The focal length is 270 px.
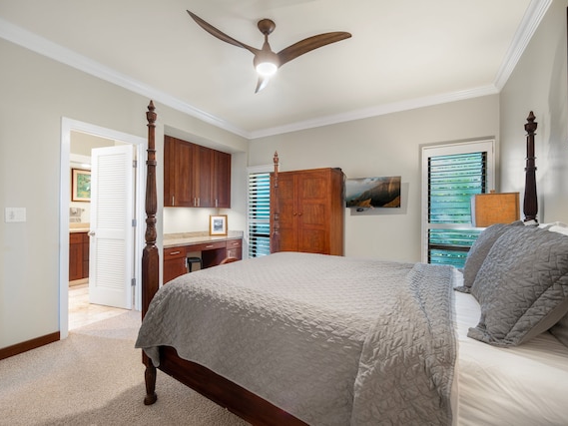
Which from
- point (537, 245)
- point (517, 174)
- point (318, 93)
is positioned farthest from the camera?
point (318, 93)

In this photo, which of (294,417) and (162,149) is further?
(162,149)

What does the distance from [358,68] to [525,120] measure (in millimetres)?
1546

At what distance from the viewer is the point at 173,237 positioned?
4427mm

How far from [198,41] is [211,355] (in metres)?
2.53

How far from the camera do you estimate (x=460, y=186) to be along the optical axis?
134 inches

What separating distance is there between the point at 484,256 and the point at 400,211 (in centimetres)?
230

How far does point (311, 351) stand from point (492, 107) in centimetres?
371

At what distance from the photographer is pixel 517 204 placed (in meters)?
2.14

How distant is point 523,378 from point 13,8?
3632 mm

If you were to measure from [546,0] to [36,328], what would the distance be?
4827 millimetres

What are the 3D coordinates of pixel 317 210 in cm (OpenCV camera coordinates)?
(46, -4, 375)

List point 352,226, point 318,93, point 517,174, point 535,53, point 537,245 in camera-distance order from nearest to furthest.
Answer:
point 537,245 < point 535,53 < point 517,174 < point 318,93 < point 352,226

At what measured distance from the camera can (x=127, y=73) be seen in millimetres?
2915

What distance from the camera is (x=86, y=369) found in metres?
2.07

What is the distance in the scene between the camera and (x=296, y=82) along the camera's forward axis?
3.12 m

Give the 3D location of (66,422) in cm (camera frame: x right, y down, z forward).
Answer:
(-129, 124, 153)

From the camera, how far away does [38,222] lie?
2.39 metres

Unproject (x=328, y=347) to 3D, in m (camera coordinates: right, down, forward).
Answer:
(0.17, 0.51, 1.01)

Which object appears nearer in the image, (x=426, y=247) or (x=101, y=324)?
(x=101, y=324)

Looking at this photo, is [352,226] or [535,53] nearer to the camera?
[535,53]

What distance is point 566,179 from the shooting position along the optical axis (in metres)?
1.70

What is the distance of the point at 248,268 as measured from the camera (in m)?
1.94
